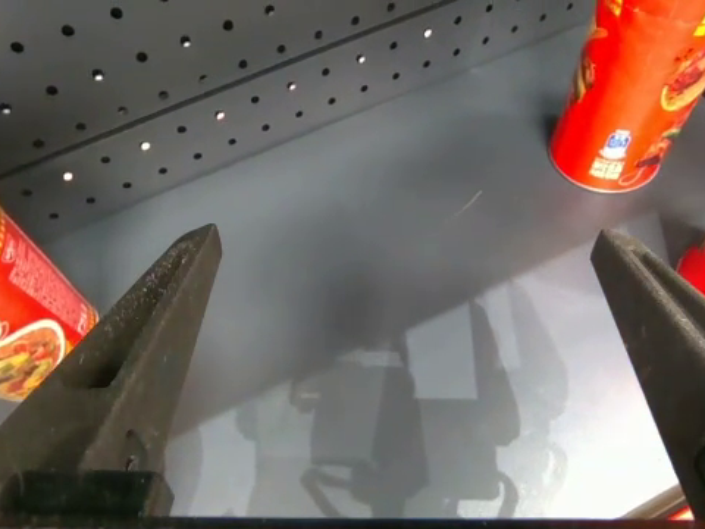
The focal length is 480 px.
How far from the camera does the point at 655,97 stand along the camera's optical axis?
228 millimetres

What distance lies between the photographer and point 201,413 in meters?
0.246

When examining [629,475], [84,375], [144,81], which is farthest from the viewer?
[144,81]

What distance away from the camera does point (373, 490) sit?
0.217 metres

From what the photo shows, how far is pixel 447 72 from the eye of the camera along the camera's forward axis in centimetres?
35.8

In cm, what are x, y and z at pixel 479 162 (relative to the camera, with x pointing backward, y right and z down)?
(-31.4, 8.3, -6.6)

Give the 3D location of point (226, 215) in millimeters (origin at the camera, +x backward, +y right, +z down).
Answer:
(-314, -79, -31)

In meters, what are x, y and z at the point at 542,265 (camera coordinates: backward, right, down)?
(-0.269, 0.107, 0.000)

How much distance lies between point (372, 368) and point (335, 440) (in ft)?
0.130

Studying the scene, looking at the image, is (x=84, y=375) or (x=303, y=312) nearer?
(x=84, y=375)

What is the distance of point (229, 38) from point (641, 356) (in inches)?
10.22

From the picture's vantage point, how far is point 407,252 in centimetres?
28.3

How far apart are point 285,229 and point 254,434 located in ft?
0.401

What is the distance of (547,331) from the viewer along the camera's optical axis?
248 mm

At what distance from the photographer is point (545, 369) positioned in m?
0.238

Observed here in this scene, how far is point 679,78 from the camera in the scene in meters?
0.219

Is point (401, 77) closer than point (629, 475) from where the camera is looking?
No

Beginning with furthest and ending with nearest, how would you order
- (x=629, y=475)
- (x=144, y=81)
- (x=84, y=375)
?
(x=144, y=81) > (x=629, y=475) > (x=84, y=375)

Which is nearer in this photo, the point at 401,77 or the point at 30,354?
the point at 30,354

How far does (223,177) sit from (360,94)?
109 millimetres

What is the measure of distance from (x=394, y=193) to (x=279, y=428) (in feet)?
0.511

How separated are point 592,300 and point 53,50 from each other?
0.983 feet

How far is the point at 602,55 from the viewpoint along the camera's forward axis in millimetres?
230
